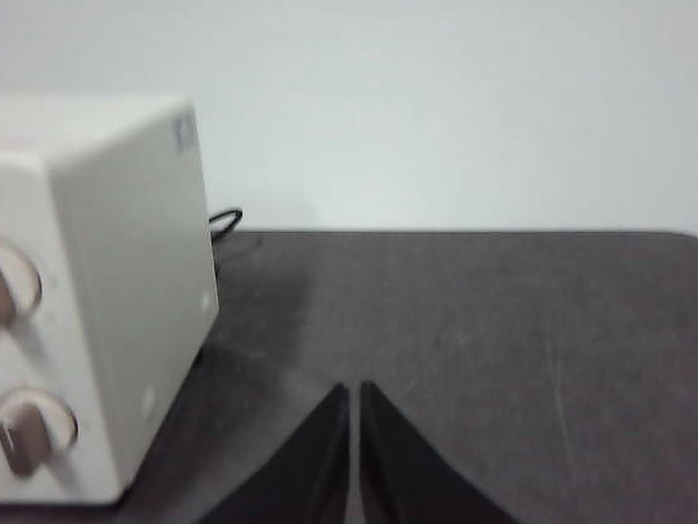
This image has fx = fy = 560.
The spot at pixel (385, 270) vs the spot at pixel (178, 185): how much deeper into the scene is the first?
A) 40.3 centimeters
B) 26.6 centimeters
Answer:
B)
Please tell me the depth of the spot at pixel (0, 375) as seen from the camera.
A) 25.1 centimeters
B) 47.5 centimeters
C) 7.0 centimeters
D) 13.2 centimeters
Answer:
A)
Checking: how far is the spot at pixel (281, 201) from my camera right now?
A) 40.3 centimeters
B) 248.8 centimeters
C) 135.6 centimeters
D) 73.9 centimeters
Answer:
D)
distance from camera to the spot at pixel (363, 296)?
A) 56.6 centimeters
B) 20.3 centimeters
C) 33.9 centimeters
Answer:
A)
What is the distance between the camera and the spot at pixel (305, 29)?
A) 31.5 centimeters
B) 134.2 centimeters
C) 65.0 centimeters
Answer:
C)
